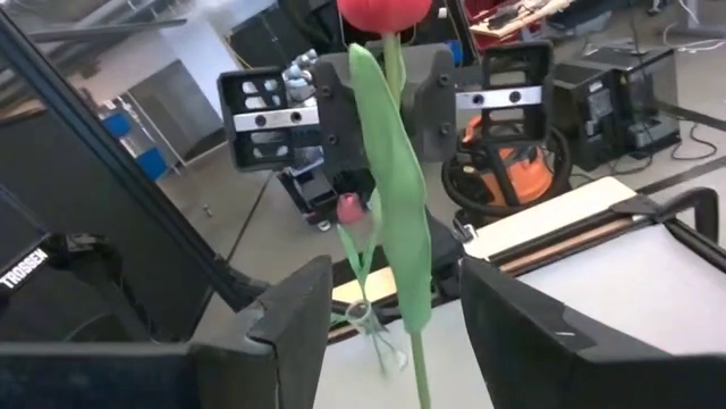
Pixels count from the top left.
<question>Tell me whether the jaws would still fall short of the red tulip at (377, 16) once pushed 0.016 m along their axis.</question>
<answer>yes</answer>
<question>Is the gripper lined up with the red tulip at (377, 16) to within 0.04 m?</question>
<answer>no</answer>
<question>Teleop check: in the wrist view, should I jog up or down to line up with the leaf at (397, 174), and how far? A rough figure will do.</question>
<answer>Just 0.03 m up.</answer>
